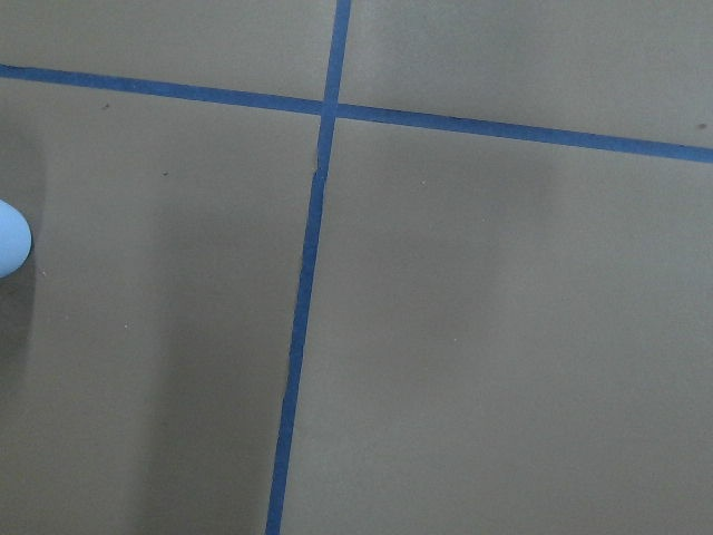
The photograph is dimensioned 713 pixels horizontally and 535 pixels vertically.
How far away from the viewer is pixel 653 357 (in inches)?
14.07

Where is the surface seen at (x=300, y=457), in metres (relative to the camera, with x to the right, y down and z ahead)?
(-0.041, 0.135, 0.363)

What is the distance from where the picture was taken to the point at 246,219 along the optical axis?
36.5cm

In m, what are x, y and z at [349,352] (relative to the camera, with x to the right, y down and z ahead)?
(-0.006, 0.061, 0.363)

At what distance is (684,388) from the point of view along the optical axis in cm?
35.7

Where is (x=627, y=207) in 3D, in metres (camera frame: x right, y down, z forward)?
(0.188, -0.040, 0.358)

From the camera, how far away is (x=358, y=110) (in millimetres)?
363

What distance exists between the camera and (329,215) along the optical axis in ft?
1.192

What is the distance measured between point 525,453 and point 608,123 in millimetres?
237

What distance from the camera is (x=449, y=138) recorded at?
36.1cm

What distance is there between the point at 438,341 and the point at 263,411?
0.133 m

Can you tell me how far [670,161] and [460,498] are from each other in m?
0.277

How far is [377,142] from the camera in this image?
363 millimetres

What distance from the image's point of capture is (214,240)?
1.199ft

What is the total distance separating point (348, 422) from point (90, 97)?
0.296 m

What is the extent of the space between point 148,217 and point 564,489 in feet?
1.145

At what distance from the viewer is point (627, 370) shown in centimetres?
35.8

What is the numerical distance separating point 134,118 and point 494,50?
259 mm
